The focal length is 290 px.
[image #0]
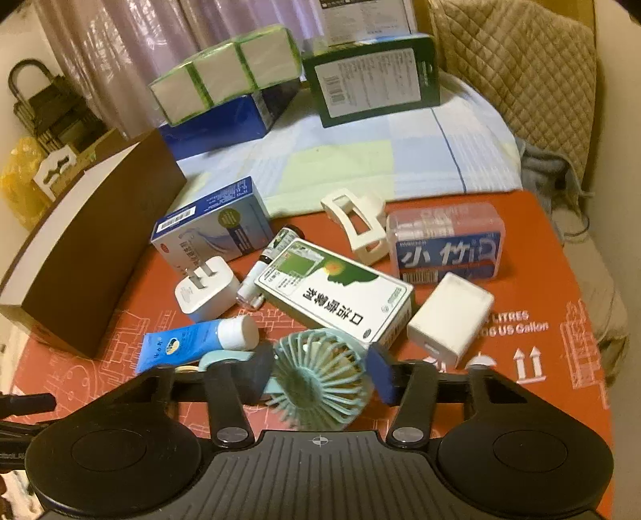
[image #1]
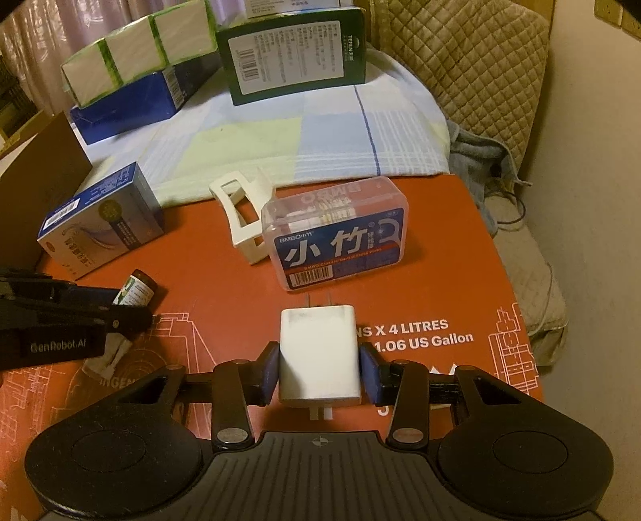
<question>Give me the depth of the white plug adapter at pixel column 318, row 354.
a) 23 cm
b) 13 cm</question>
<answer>b) 13 cm</answer>
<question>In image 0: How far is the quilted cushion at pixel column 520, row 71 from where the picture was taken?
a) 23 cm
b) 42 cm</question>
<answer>b) 42 cm</answer>
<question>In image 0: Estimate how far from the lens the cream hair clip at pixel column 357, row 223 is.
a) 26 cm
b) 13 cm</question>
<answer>a) 26 cm</answer>
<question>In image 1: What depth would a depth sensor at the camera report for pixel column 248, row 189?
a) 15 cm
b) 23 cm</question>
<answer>b) 23 cm</answer>
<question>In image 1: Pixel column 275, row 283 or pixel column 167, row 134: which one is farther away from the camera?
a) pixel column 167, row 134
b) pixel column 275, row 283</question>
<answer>a) pixel column 167, row 134</answer>
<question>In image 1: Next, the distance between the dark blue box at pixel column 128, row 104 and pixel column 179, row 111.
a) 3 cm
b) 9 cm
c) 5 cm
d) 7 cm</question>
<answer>b) 9 cm</answer>
